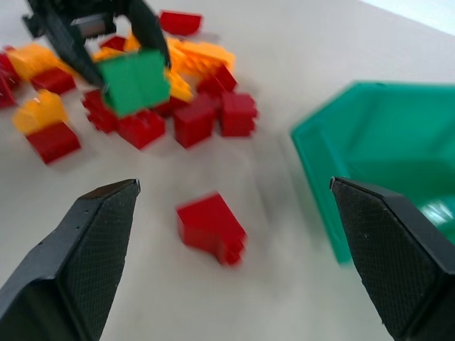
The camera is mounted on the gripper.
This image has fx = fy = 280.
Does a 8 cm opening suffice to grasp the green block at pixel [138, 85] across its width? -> Yes.
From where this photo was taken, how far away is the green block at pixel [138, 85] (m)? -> 0.194
